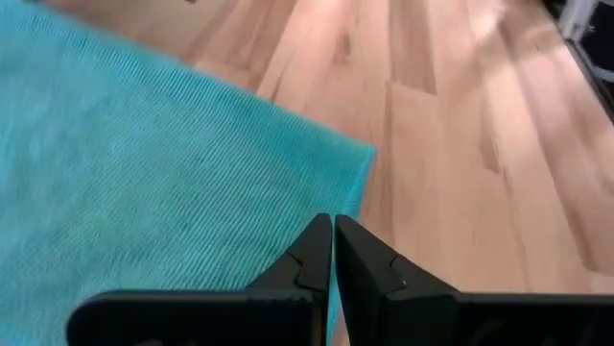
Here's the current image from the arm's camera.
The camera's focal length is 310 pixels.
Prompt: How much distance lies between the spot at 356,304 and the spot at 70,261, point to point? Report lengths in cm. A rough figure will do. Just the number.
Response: 11

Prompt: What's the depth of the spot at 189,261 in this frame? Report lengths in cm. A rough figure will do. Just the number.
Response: 13

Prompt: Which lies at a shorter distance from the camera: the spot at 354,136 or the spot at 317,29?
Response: spot at 354,136

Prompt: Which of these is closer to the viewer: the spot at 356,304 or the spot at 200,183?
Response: spot at 356,304

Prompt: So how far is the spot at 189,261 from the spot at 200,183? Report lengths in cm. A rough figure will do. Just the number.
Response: 4

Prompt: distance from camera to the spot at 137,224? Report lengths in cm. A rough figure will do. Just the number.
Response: 13

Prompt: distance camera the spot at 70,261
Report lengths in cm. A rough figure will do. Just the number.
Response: 12

